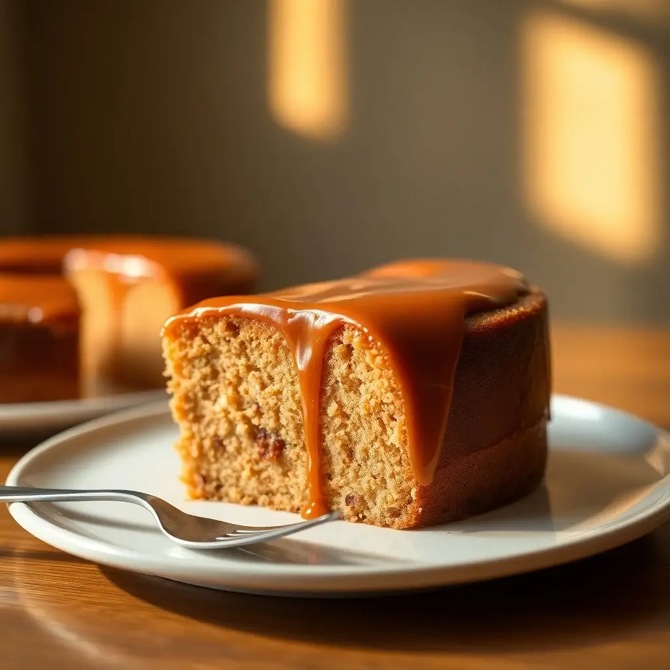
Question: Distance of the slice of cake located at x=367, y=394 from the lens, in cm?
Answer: 38.9 cm

